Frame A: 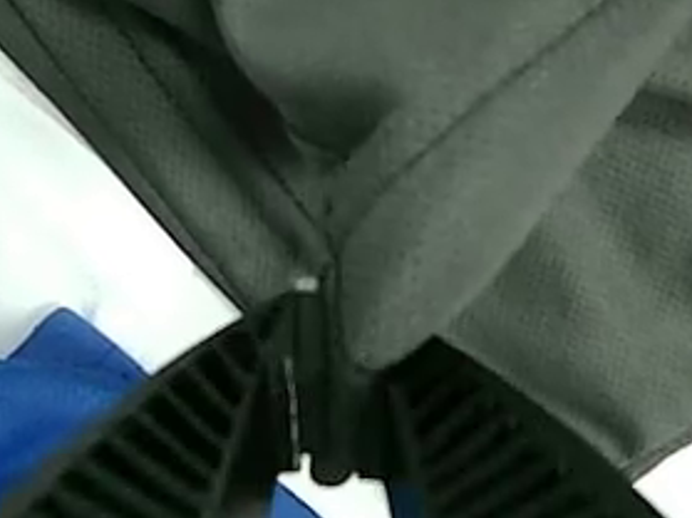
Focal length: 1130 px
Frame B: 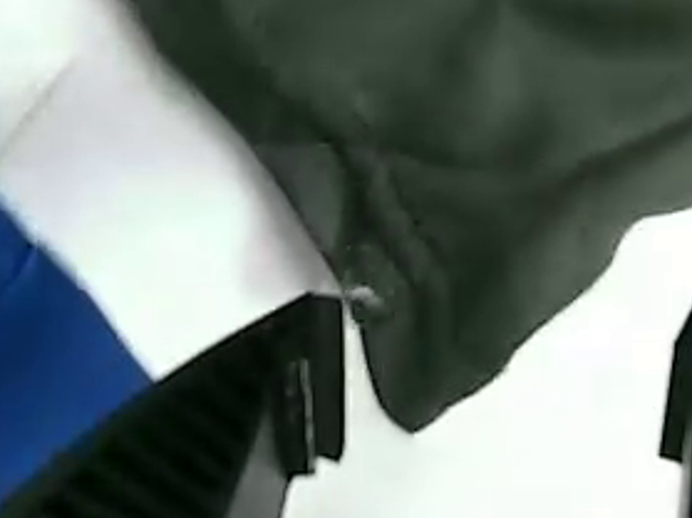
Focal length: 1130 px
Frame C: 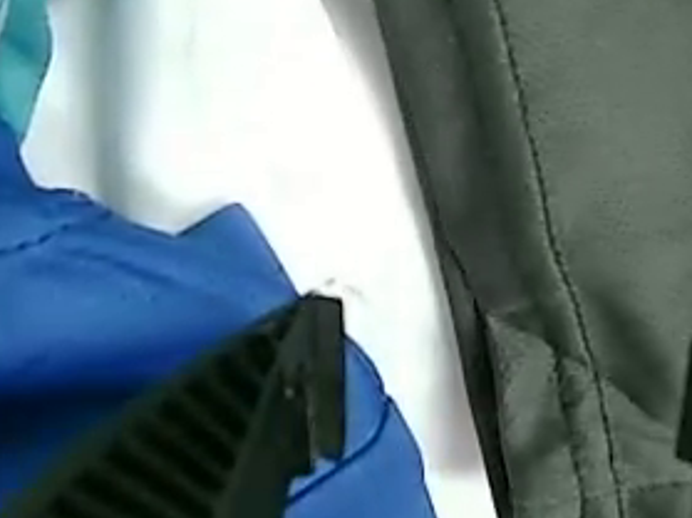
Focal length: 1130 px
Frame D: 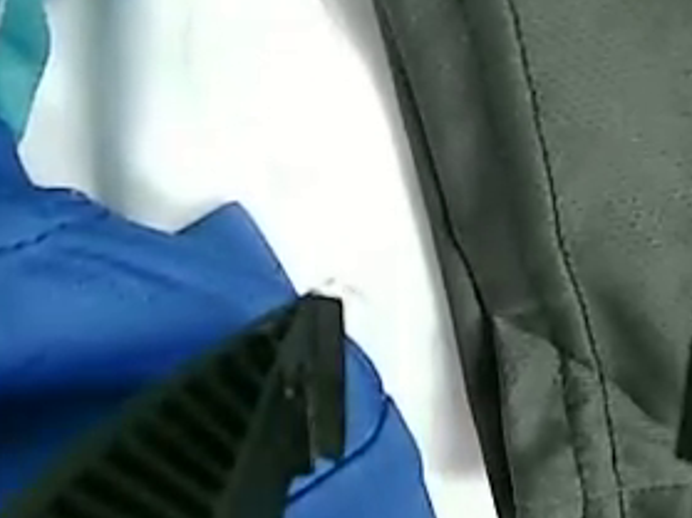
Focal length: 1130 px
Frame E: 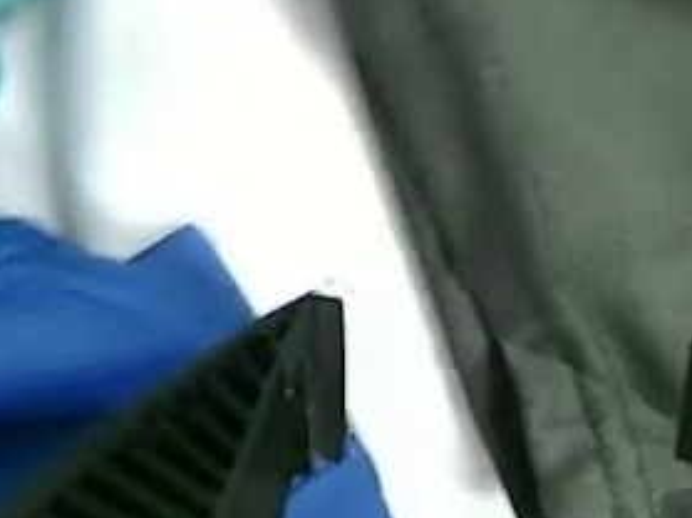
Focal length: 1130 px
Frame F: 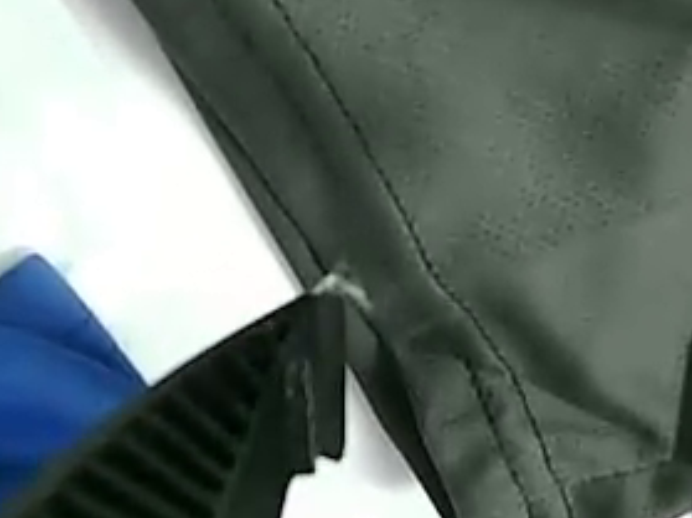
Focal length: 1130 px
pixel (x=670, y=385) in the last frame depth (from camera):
176mm
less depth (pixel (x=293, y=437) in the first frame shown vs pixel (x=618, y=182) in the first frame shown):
pixel (x=293, y=437) in the first frame shown
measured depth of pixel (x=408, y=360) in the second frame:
186mm
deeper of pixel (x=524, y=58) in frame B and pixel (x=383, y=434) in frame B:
pixel (x=383, y=434) in frame B
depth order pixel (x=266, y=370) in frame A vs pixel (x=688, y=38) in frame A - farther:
pixel (x=688, y=38) in frame A
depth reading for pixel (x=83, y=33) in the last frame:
142mm
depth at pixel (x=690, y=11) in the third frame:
156mm
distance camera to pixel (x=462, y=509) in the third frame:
213mm
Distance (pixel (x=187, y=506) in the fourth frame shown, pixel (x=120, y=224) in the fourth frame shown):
57mm
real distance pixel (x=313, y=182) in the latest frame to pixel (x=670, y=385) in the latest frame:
66mm
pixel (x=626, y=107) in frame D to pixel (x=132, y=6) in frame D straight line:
72mm
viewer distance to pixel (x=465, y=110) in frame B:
164mm
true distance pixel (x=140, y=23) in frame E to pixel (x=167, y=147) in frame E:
19mm
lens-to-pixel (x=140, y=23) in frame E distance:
150mm
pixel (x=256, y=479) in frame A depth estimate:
116mm
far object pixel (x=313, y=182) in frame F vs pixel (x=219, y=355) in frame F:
pixel (x=313, y=182) in frame F
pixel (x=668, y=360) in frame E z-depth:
184mm
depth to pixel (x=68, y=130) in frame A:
180mm
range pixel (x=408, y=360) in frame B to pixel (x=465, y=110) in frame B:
45mm
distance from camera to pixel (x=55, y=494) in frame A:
97mm
